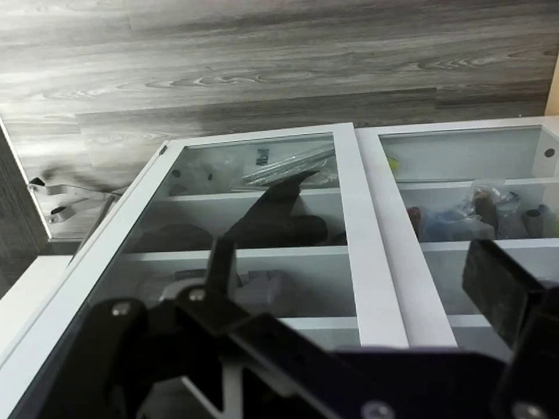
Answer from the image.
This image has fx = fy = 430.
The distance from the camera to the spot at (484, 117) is 141.4 cm.
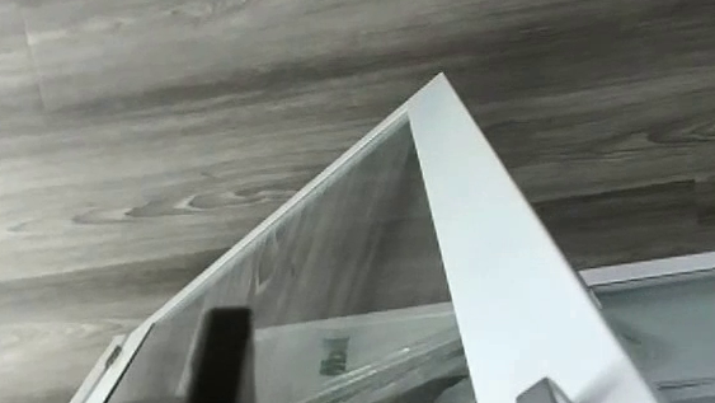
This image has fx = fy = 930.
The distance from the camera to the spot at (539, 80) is 138.1 cm.
